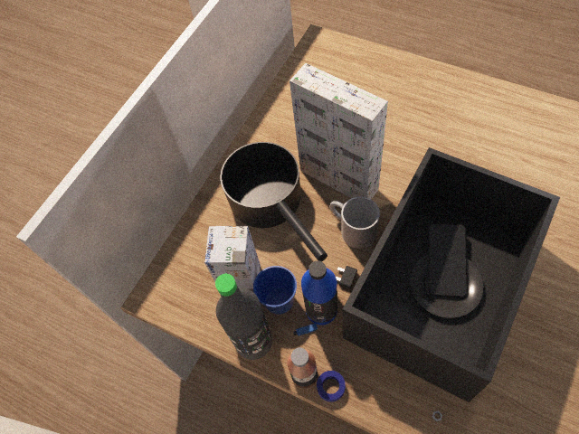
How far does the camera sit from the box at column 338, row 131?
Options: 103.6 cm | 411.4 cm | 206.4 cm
103.6 cm

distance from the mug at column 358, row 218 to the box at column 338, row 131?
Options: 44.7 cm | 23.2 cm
23.2 cm

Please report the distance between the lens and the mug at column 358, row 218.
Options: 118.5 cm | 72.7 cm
118.5 cm

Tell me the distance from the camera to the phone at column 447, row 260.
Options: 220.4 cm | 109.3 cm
109.3 cm

